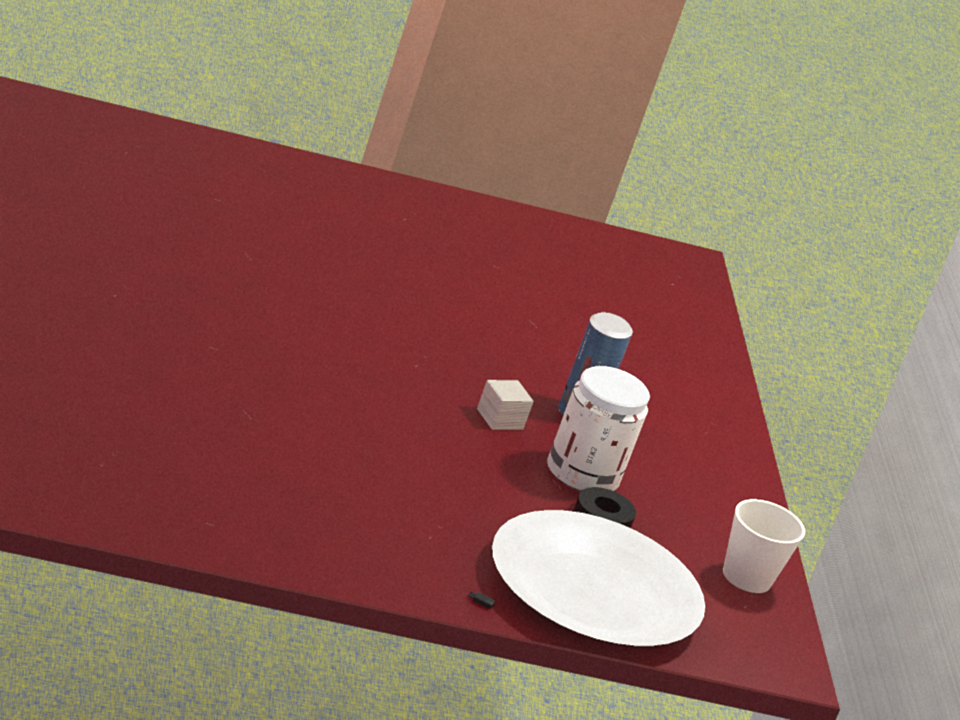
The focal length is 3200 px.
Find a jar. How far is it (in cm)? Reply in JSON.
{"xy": [599, 429], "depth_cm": 366.9}
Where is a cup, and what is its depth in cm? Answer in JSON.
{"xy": [760, 544], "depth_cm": 359.7}
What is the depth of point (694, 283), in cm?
426.8
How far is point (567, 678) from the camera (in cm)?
485.3
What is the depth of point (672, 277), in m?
4.263
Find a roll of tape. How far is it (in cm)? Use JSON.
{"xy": [606, 505], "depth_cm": 369.2}
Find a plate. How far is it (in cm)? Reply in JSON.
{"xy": [598, 577], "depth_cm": 356.2}
